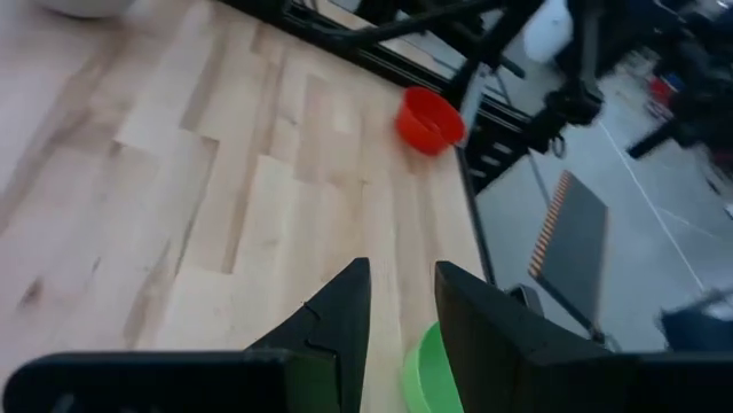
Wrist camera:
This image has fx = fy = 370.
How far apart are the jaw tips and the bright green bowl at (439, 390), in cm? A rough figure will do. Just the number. 31
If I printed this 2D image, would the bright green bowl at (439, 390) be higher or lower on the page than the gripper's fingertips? lower
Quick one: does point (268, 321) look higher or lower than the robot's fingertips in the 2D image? lower
